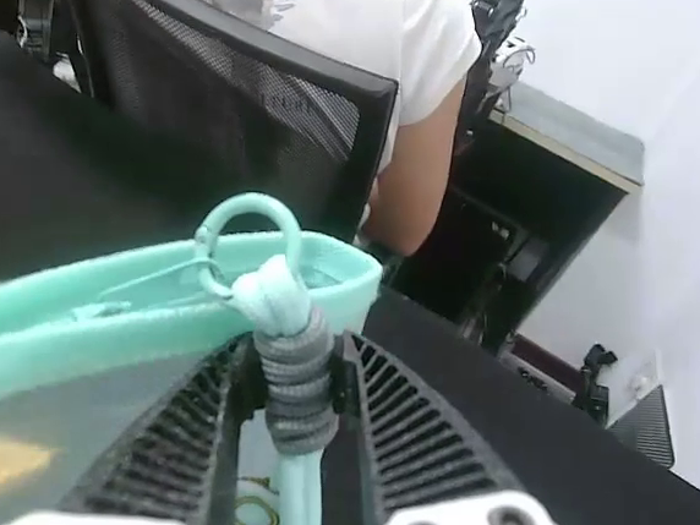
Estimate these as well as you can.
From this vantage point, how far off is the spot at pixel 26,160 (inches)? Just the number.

19.3

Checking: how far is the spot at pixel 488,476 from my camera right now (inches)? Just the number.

3.4

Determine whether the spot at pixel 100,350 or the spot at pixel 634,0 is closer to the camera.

spot at pixel 100,350

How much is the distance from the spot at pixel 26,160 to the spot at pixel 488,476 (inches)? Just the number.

20.6

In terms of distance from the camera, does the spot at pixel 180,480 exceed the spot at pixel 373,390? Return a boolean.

False

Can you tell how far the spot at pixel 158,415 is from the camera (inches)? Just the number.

3.7

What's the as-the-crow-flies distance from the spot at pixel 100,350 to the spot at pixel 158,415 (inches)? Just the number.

1.6

